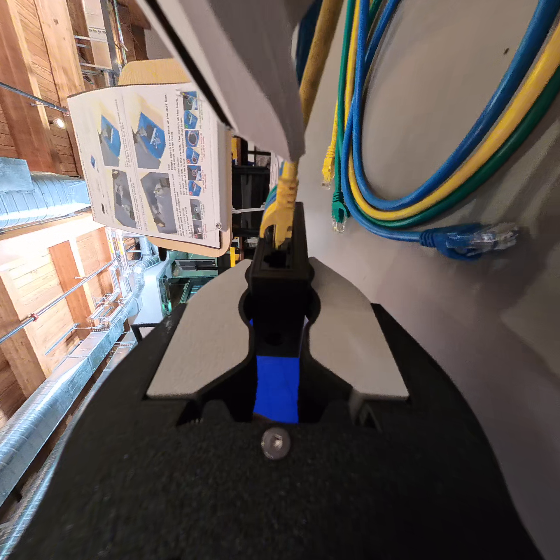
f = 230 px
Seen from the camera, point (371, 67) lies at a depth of 185 millimeters.
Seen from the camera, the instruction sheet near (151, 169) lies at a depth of 483 millimeters.
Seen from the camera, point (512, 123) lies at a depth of 88 millimeters.
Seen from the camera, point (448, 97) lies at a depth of 121 millimeters.
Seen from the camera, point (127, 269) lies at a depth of 4836 millimeters.
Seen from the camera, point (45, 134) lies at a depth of 3067 millimeters.
